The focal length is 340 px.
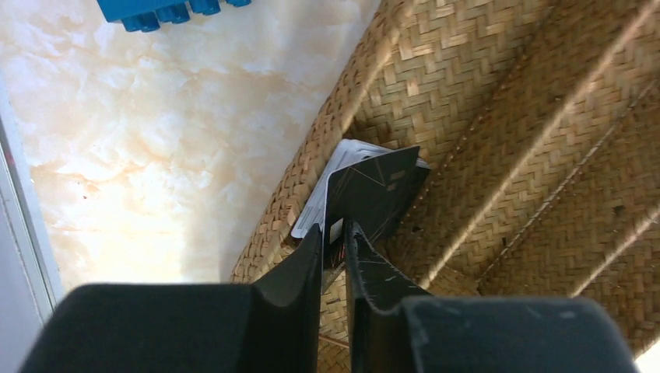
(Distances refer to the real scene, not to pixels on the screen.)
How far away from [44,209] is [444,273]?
0.874 feet

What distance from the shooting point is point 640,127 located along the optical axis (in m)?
0.198

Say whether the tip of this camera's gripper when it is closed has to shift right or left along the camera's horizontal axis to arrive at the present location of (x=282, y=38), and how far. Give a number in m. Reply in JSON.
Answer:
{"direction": "left", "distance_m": 0.029}

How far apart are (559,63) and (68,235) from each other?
30.3cm

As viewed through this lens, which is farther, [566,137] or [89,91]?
[566,137]

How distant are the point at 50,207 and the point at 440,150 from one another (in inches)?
9.80

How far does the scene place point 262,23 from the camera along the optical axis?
17.8 cm

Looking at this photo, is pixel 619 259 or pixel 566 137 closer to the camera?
pixel 566 137

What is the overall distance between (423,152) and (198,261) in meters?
0.171

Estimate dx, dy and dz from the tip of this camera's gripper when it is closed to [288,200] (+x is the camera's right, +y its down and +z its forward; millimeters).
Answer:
(-23, -13, 17)

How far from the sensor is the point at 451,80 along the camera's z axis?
19.6 cm

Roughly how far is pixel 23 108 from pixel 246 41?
13.0 centimetres

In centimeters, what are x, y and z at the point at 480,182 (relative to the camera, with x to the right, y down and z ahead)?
(7.3, -0.2, 17.0)

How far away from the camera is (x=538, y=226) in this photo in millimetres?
229

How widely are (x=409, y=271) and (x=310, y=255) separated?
3.96 inches

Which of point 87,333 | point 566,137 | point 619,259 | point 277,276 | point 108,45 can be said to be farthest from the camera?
point 619,259

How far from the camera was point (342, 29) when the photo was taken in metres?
0.183

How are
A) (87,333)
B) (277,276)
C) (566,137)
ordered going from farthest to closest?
(566,137), (277,276), (87,333)

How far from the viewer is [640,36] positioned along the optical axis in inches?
7.57

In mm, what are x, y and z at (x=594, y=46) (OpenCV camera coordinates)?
(112, -61, 144)

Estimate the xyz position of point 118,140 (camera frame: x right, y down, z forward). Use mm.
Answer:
(-128, -27, 197)

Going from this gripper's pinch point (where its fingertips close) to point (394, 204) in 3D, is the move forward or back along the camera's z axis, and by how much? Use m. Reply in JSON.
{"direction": "forward", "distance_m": 0.031}

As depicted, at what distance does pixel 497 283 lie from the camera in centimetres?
23.9

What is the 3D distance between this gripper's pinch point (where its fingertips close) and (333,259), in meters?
0.014

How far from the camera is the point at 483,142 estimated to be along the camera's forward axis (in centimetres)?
18.4

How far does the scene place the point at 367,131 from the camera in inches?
8.07

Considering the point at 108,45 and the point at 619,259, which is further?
the point at 619,259
